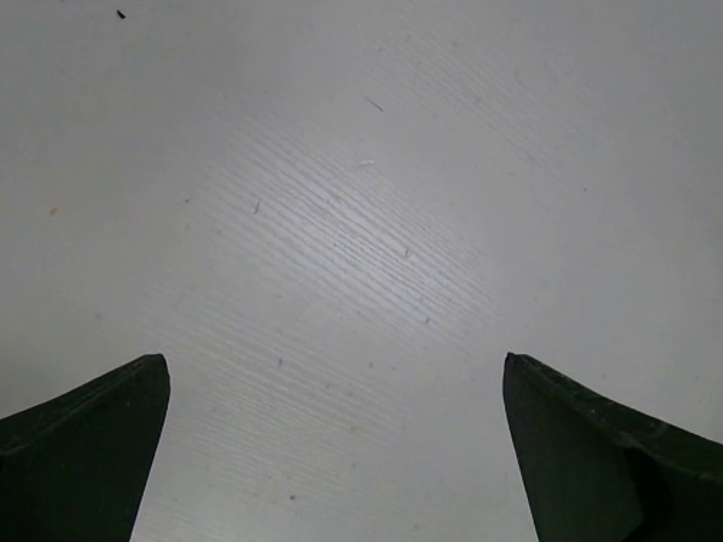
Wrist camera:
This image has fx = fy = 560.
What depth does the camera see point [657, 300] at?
39.8 cm
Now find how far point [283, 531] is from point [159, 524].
6.4 cm
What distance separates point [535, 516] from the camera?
12.3 cm
